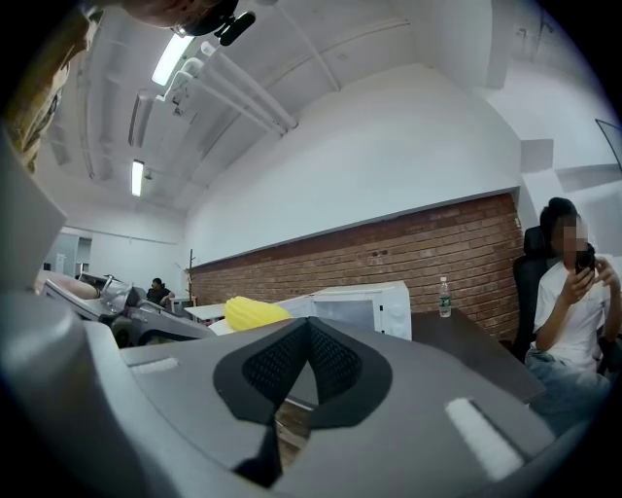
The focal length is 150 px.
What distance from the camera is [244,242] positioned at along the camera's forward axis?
1630 mm

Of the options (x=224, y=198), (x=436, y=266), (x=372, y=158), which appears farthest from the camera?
(x=224, y=198)

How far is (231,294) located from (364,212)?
201.6 centimetres

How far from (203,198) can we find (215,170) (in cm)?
79.1

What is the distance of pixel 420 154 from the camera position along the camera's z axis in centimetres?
77.6

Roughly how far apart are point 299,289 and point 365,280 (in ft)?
1.971

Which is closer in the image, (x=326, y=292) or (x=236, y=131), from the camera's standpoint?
(x=326, y=292)

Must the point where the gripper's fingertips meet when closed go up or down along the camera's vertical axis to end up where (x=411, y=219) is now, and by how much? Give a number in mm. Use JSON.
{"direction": "up", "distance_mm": 245}

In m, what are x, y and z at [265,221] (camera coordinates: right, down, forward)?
(-0.477, -0.266, 1.464)

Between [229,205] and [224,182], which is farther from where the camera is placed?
[224,182]

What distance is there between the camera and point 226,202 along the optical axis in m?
2.015

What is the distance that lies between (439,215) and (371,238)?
1.668 ft

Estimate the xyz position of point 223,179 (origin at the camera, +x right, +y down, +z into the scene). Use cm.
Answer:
(-159.4, -121.1, 226.1)

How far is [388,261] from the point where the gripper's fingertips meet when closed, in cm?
100.8

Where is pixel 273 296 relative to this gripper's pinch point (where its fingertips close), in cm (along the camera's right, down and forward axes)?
(-39.8, 46.4, 136.7)

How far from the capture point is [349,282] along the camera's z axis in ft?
3.559

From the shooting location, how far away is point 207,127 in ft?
5.153

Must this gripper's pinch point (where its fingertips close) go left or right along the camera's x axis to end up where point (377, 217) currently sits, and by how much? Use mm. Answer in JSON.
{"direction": "right", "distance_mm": 441}

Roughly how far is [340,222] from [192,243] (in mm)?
3375

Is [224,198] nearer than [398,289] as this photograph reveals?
No

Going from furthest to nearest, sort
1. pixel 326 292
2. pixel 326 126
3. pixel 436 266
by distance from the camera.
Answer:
pixel 326 126 → pixel 436 266 → pixel 326 292

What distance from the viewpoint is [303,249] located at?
4.390 feet

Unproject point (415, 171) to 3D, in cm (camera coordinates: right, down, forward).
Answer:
(68.5, -50.0, 79.2)

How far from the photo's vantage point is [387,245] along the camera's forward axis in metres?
0.971

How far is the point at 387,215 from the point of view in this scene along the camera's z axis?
0.895 m

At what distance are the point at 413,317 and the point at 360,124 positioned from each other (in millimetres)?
1551

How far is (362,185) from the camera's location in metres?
0.978
